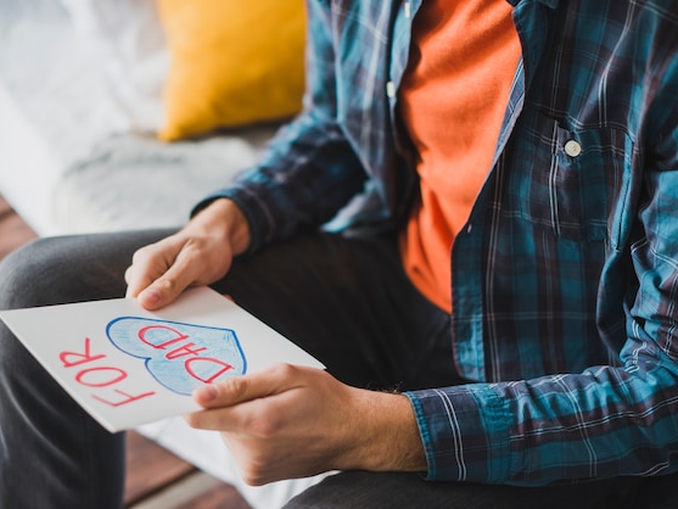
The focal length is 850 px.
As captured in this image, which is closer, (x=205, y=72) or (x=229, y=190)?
(x=229, y=190)

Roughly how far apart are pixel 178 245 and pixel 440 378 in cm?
35

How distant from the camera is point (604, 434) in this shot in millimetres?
771

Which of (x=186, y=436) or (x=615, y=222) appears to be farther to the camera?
(x=186, y=436)

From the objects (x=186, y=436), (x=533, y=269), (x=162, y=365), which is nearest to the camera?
(x=162, y=365)

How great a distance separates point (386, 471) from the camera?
0.79 meters

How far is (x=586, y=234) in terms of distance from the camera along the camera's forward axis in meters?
0.85

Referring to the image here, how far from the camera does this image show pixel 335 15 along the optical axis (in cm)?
105

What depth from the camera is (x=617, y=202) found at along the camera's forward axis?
802 millimetres

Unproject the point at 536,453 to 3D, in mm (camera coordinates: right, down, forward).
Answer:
(179, 181, 772)

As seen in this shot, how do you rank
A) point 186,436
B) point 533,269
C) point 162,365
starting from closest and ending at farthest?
point 162,365
point 533,269
point 186,436

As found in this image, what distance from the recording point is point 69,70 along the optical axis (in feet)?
5.14

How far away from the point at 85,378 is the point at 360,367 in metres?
0.41

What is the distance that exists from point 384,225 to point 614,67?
454 millimetres

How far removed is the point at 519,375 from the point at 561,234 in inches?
7.0

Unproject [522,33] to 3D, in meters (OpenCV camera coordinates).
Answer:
(0.17, -0.20, 0.79)

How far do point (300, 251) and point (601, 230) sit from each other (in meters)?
0.40

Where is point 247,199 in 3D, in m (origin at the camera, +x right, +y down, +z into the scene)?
(-0.11, -0.07, 1.07)

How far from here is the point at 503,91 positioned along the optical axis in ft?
2.84

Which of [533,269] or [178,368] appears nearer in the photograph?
[178,368]

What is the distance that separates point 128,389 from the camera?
2.36 ft

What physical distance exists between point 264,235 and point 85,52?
72 cm

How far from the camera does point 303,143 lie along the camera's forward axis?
1148 mm
